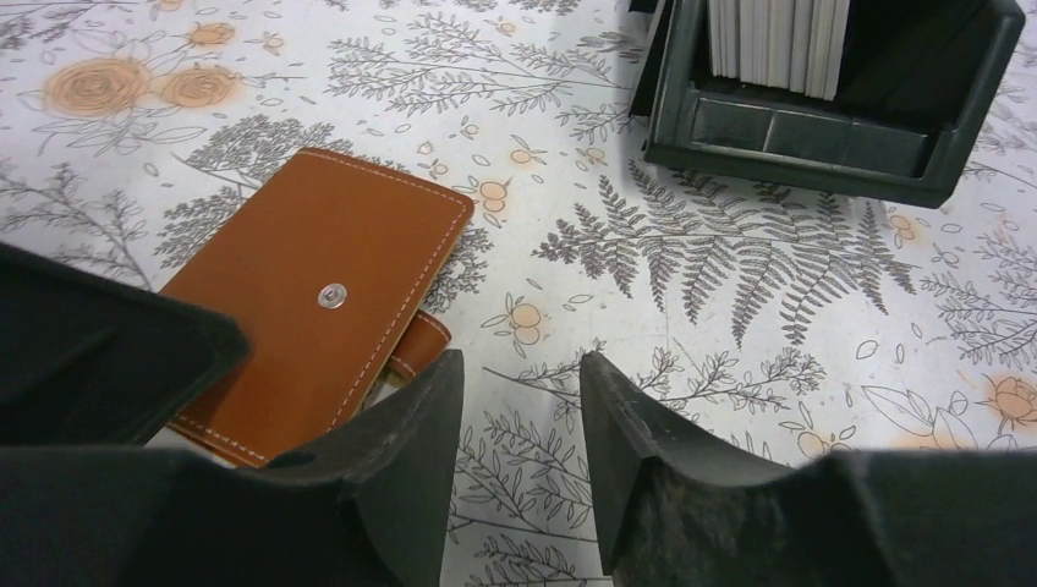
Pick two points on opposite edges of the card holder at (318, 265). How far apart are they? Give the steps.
Actual size ≈ 10.8 cm
Edge pixels: (185, 434), (435, 184)
Size in pixels = sqrt((435 - 185)^2 + (434 - 184)^2) = 354 px
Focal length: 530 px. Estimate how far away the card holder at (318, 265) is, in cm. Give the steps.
Depth = focal length * actual size / size in pixels = 530 * 10.8 / 354 = 16.2 cm
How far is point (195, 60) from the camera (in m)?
0.24
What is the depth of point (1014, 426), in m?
0.19
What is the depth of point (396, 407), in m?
0.10
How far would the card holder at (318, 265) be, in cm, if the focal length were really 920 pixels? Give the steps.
Depth = focal length * actual size / size in pixels = 920 * 10.8 / 354 = 28.1 cm
